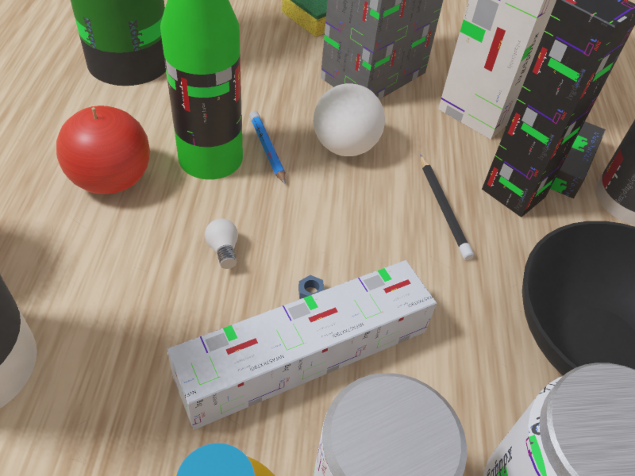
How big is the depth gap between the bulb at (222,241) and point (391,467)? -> about 0.193 m
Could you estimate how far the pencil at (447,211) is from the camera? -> about 0.555 m
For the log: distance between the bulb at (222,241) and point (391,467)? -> about 0.248 m
